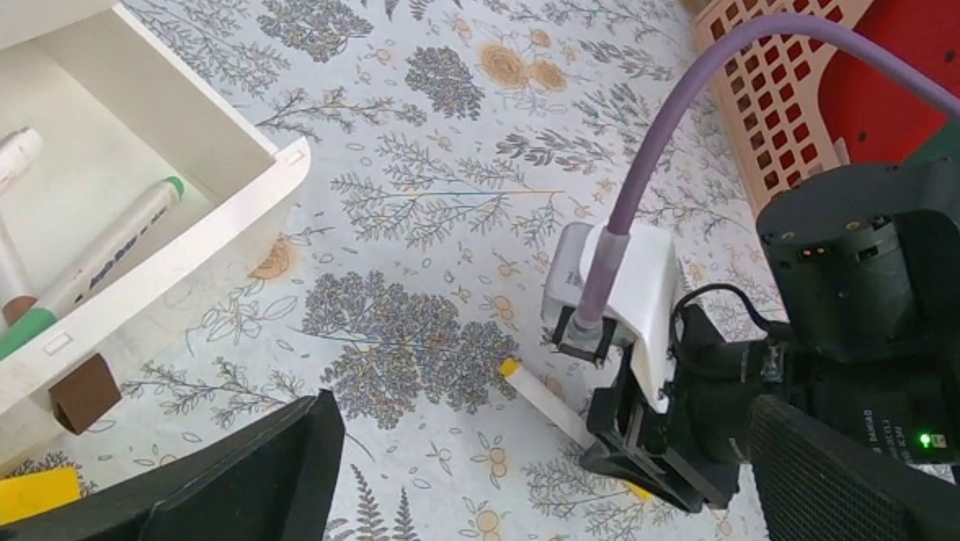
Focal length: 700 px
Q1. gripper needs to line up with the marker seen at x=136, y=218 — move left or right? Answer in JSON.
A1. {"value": "left"}

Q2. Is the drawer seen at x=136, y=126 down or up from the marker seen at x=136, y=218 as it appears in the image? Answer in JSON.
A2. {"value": "up"}

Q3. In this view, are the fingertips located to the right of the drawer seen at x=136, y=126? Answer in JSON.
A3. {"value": true}

